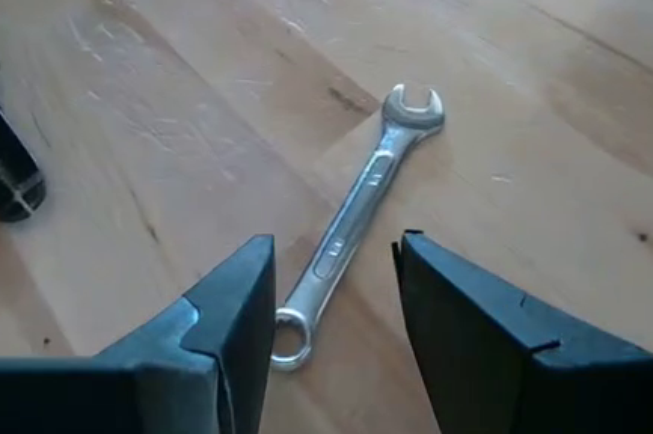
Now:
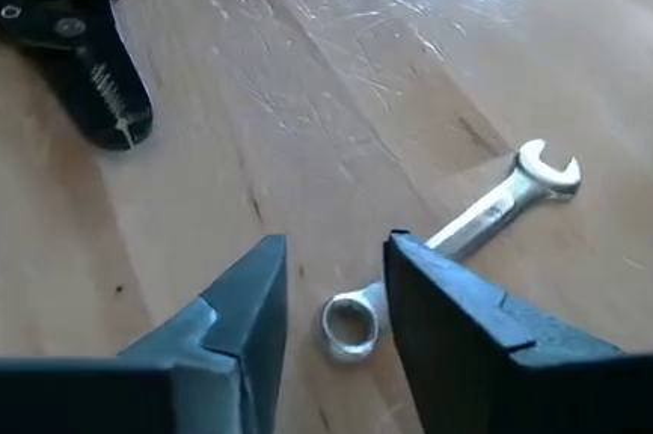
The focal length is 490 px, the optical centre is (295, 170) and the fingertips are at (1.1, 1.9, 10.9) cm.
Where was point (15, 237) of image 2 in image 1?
out of view
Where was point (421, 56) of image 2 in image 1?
[286, 38]
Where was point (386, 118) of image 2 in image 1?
[260, 110]
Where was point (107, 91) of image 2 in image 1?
out of view
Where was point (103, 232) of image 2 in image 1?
[23, 295]
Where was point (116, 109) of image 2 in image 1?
[10, 183]
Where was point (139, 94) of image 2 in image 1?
[26, 162]
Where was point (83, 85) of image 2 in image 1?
out of view
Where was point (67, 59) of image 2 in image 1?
out of view
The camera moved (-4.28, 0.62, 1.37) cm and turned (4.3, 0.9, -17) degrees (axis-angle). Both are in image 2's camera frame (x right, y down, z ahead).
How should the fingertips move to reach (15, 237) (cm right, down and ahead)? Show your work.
Same point in image 1: out of view, so can't triangulate
Depth by eye ~ 12.6 cm
Right of the camera = (x - centre x) * depth / focal length = (15 - 295) * 12.6 / 490 = -7.2 cm
Down from the camera = (y - centre y) * depth / focal length = (237 - 170) * 12.6 / 490 = 1.7 cm
From the fingertips = (right, down, depth) - fingertips = (-7.2, 1.7, 12.6) - (1.1, 1.9, 10.9) = (-8.3, -0.2, 1.7) cm
Between the fingers? no
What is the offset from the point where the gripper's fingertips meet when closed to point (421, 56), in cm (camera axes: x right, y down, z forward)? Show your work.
Same point in image 1: (286, 38)
Lens distortion: small
Corrected for the turn = (286, 38) rotated by (-4.3, -0.9, 17) degrees = (312, 78)
Parallax in x = 312 - 421 = -109 px
Pixels from centre = 312 - 295 = 17 px
Depth = (focal length * move right - pixels from centre * move ahead) / parallax = (490 * (-4.28) - 17 * 1.37) / (-109) = (-2097.2 - 23.29) / (-109) = -2120.49 / (-109) = 19.5 cm
Right of the camera = (x - centre x) * depth / focal length = (421 - 295) * 19.5 / 490 = 5.0 cm
Down from the camera = (y - centre y) * depth / focal length = (56 - 170) * 19.5 / 490 = -4.5 cm
From the fingertips = (right, down, depth) - fingertips = (5.0, -4.5, 19.5) - (1.1, 1.9, 10.9) = (3.9, -6.4, 8.6) cm
Between the fingers? no
